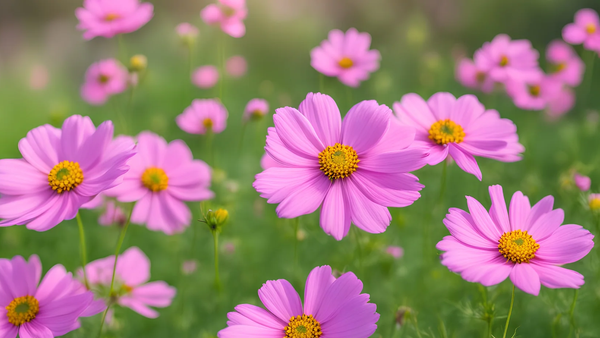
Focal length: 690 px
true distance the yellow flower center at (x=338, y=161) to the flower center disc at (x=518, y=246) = 3 inches
